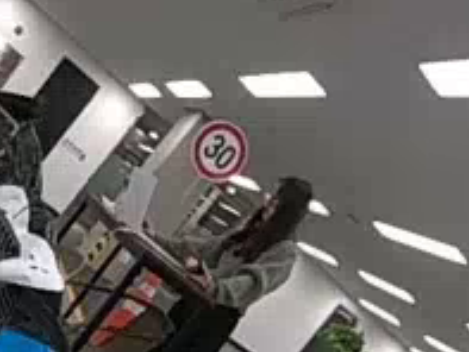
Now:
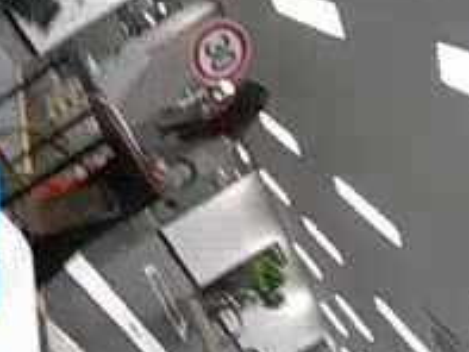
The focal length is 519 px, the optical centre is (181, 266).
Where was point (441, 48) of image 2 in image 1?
[426, 68]
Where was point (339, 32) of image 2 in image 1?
[319, 92]
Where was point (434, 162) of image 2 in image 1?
[465, 171]
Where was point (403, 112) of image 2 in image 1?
[413, 138]
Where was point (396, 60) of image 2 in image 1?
[385, 95]
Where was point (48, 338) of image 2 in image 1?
out of view
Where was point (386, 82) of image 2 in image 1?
[384, 117]
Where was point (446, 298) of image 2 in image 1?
out of view
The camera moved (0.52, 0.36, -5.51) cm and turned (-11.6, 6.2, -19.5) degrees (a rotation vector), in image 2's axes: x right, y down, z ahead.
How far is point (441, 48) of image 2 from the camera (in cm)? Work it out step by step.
Same point in image 1: (426, 68)
Lens distortion: small
Without the rotation = (426, 68) rotated by (11.6, -6.2, 19.5) degrees = (449, 44)
Shift in x = 449 - 441 = 8 px, too small to triangulate
Depth by eye ≈ 286.1 cm
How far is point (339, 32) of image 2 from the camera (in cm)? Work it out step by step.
Same point in image 1: (319, 92)
Lens distortion: small
Without the rotation = (319, 92) rotated by (11.6, -6.2, 19.5) degrees = (341, 26)
Shift in y = 26 - 32 = -6 px, too small to triangulate
Depth by eye ≈ 379.1 cm
